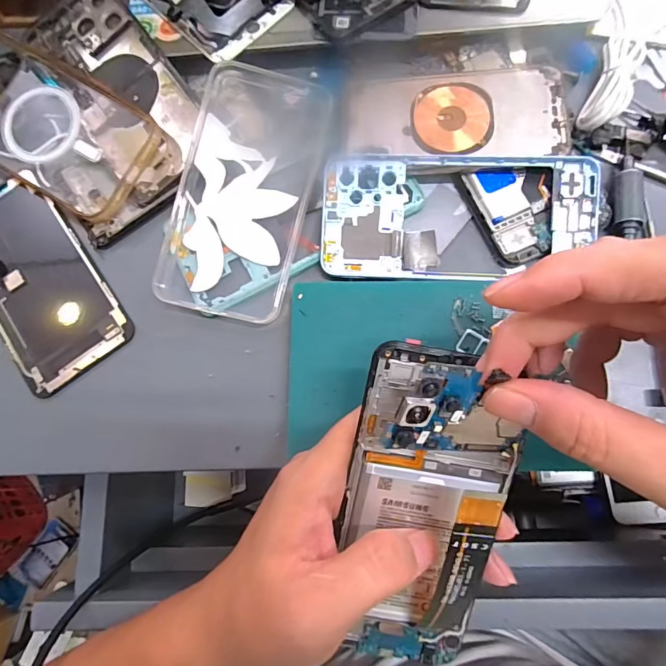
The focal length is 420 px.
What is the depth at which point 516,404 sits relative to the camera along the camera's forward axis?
151mm

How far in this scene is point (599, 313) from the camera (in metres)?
0.140

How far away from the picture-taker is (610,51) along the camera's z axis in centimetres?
28.0

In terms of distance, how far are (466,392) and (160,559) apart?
30.8 cm

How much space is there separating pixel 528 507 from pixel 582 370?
0.207m

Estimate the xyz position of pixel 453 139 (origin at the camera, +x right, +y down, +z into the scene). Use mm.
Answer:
(77, -123, 268)

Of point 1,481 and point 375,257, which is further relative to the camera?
point 1,481

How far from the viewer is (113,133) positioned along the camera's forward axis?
0.288m

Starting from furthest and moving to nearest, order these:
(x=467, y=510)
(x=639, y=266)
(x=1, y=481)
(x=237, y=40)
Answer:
(x=1, y=481)
(x=237, y=40)
(x=467, y=510)
(x=639, y=266)

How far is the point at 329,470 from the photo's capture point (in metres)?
0.188

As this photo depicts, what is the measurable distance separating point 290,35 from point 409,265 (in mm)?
181

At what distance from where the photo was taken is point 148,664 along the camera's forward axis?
20.3 centimetres

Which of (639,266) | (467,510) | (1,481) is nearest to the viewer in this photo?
(639,266)

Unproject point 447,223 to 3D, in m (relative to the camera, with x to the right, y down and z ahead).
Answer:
(0.074, -0.071, 0.272)

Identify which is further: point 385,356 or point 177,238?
point 177,238

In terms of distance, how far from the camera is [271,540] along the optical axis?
18.0 cm

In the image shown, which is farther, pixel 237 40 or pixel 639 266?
pixel 237 40

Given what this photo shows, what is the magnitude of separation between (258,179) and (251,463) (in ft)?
0.587

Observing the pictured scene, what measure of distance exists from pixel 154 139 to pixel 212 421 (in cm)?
19.0

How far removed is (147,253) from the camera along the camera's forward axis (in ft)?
0.929

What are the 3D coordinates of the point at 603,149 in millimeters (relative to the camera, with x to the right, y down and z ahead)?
(178, -121, 276)

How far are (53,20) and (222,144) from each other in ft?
0.534

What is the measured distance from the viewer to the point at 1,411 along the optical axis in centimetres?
26.7
